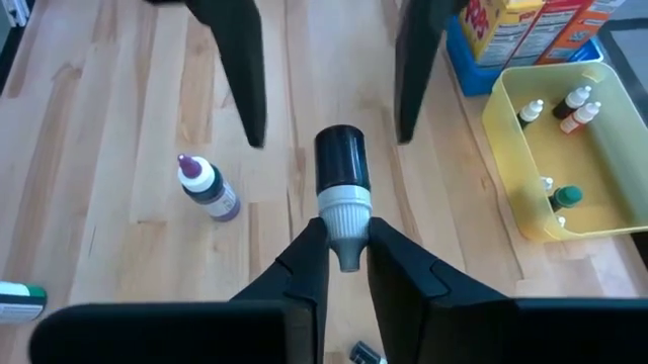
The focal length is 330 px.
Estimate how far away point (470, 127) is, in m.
0.399
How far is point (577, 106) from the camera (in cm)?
37.2
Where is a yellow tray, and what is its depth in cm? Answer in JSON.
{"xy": [552, 142], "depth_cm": 38.8}
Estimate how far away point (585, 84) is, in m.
0.370
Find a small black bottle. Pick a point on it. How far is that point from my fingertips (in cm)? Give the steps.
Where the fingertips would meet: pixel (354, 237), depth ≈ 10.9 cm
Small black bottle: pixel (340, 162), depth ≈ 11.0 cm
Forward = object depth - fingertip depth = 11.0 - 10.9 = 0.1 cm
Right of the fingertips ≈ -0.5 cm
Down from the fingertips ≈ -2.5 cm
Total distance = sqrt(forward^2 + right^2 + down^2) = sqrt(0.1^2 + (-0.5)^2 + (-2.5)^2) = 2.6 cm
